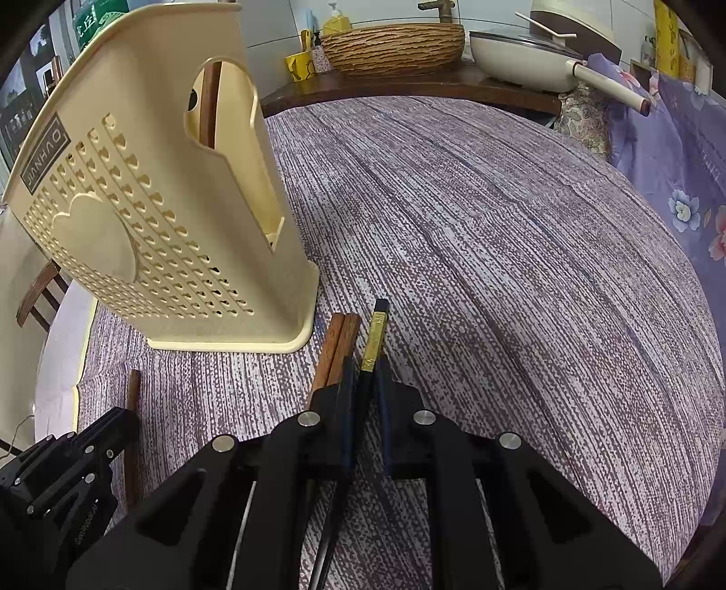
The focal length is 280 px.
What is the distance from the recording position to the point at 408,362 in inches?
5.06

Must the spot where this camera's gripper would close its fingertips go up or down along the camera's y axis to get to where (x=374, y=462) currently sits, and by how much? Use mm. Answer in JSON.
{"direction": "down", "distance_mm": 35}

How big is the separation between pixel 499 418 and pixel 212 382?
0.149 meters

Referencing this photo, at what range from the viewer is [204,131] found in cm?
7.9

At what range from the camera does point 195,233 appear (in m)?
0.074

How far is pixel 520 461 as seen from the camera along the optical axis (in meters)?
0.054

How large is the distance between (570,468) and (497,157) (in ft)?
0.859

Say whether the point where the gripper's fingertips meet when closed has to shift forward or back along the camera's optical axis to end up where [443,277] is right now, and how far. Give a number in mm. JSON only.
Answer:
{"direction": "forward", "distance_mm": 25}

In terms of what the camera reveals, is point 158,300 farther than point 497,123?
No

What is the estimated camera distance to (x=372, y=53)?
0.446 metres

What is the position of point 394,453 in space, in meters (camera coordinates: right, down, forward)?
(0.009, 0.044, 0.067)

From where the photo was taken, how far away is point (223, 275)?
93 mm

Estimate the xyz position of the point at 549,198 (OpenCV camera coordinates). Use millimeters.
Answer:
(153, -78, 183)

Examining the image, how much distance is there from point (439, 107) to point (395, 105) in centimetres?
6.8

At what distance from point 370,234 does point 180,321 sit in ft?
0.422

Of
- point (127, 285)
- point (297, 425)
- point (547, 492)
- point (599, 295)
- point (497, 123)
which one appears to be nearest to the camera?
point (547, 492)

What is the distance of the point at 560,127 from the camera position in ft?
1.362

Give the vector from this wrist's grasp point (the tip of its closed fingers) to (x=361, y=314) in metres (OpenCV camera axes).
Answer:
(-0.002, -0.025, 0.019)

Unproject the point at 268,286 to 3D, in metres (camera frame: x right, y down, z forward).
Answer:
(-0.039, -0.003, 0.110)

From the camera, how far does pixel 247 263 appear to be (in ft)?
0.310

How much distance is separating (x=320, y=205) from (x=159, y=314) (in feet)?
0.477

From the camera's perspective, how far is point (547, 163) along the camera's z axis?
0.218 m

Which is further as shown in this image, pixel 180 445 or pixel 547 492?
pixel 180 445

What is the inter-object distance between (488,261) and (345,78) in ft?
2.304

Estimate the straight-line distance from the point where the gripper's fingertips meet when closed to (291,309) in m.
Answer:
0.046

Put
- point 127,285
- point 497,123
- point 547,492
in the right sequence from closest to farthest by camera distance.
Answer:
point 547,492
point 127,285
point 497,123
